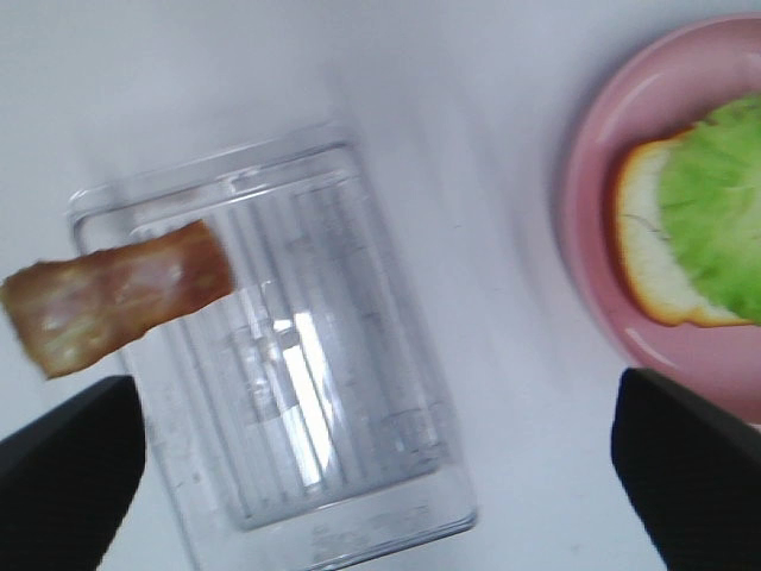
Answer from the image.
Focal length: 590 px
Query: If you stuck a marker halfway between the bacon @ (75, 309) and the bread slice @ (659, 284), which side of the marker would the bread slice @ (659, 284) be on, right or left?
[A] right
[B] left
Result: A
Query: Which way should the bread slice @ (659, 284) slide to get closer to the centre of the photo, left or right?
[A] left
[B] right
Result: A
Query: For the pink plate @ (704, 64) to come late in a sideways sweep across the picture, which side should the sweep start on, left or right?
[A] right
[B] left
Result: B
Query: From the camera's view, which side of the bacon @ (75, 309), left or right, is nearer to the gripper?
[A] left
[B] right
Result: B
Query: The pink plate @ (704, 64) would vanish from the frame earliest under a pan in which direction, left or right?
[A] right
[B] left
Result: B
